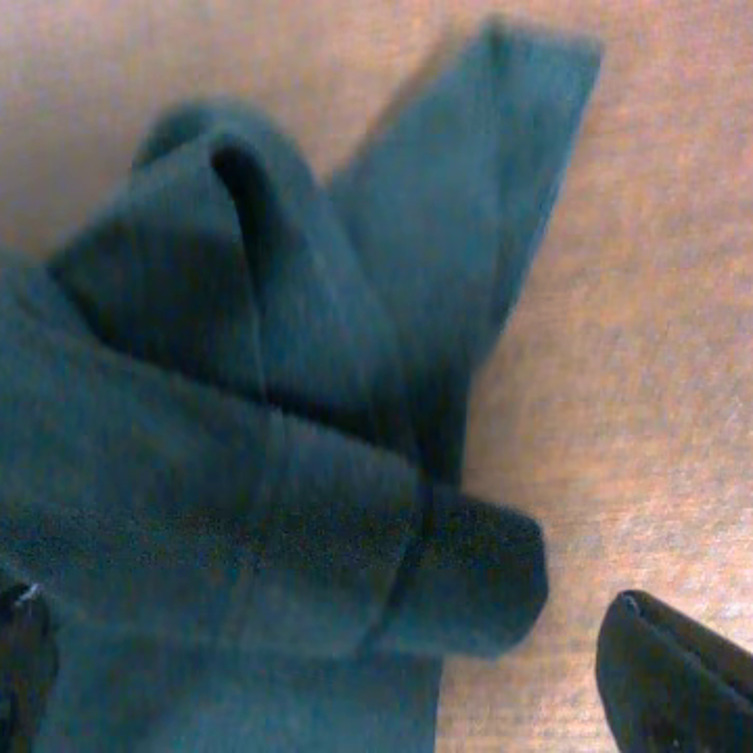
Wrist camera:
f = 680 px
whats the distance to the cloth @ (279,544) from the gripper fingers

0.044 m.

